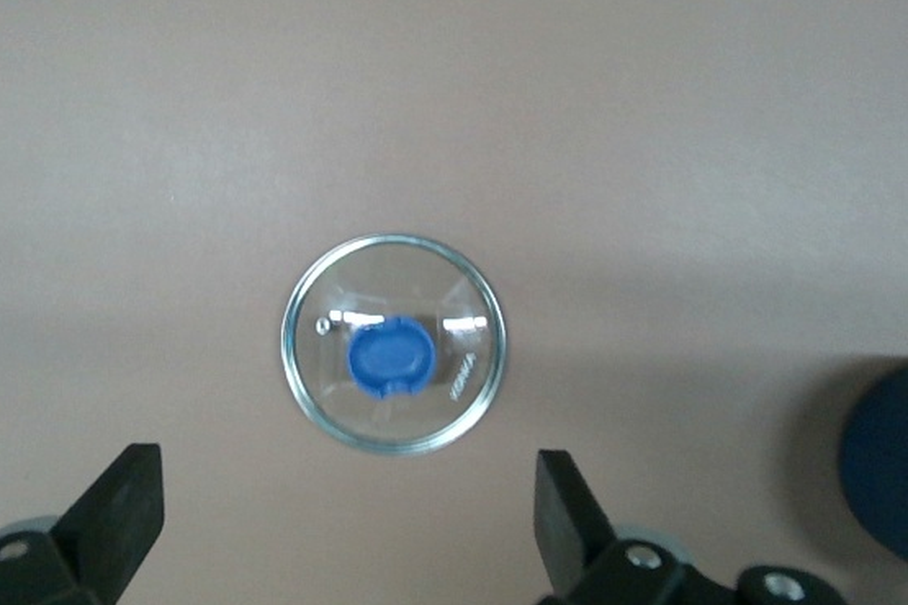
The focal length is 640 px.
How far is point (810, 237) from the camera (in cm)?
47.7
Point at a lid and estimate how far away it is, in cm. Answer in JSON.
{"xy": [395, 365], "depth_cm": 44.4}
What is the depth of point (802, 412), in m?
0.480
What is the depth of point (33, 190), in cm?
50.3
